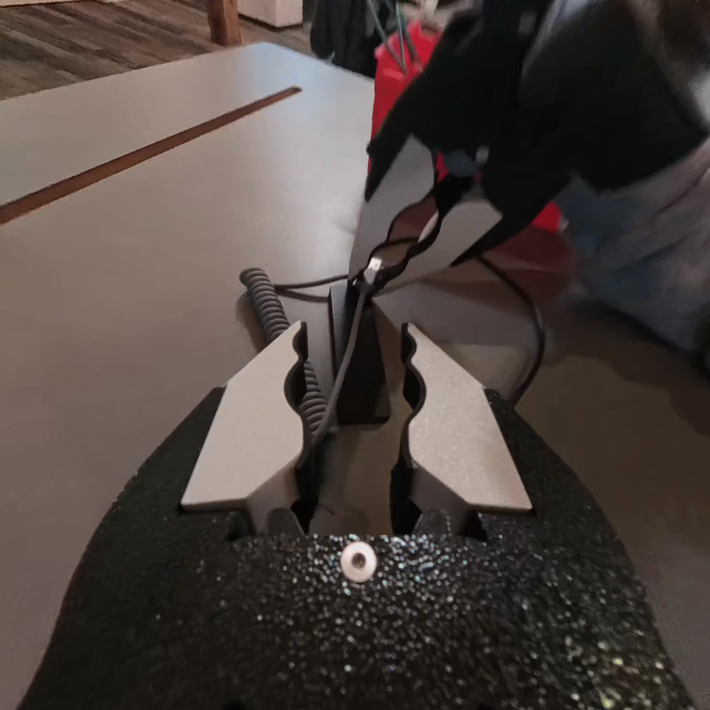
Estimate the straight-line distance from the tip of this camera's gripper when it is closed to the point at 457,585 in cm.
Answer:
11.8

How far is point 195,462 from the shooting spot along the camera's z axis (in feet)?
0.229

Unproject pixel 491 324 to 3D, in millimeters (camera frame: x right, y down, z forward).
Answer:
(112, -25, 244)

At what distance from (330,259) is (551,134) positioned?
167mm

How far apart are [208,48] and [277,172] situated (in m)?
3.507

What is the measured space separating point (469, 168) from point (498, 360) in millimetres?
130

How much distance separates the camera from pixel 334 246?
26.8 cm

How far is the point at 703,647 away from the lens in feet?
0.469

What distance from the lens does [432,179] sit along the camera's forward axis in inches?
6.24

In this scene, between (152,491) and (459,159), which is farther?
(459,159)

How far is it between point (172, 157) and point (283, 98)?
232mm

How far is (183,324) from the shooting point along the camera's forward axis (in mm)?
199

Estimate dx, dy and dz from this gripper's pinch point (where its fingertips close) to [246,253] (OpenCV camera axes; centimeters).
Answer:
(-9.0, -6.8, 9.2)

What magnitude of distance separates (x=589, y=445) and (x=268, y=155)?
40.6 centimetres

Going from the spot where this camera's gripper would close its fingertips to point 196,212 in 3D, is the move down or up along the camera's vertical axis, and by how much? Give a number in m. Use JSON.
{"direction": "up", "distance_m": 0.111}

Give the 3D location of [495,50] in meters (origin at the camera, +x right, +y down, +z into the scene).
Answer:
(0.056, -0.121, 0.119)

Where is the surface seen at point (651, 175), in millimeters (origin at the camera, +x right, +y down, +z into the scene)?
(70, -43, 71)

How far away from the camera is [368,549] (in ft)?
0.169

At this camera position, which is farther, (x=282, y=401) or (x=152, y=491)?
(x=282, y=401)

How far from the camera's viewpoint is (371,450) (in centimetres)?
17.2

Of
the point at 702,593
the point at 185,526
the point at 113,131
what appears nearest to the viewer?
the point at 185,526

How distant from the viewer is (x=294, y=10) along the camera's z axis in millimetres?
3251

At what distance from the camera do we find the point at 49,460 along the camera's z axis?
14.5cm

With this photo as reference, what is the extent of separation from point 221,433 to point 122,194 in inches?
11.63

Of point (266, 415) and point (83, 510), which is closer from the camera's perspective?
point (266, 415)

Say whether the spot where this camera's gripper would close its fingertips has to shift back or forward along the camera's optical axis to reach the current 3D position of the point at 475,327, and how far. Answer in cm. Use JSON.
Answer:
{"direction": "forward", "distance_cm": 8.7}

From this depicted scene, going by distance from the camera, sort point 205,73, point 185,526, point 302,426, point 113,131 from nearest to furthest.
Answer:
1. point 185,526
2. point 302,426
3. point 113,131
4. point 205,73
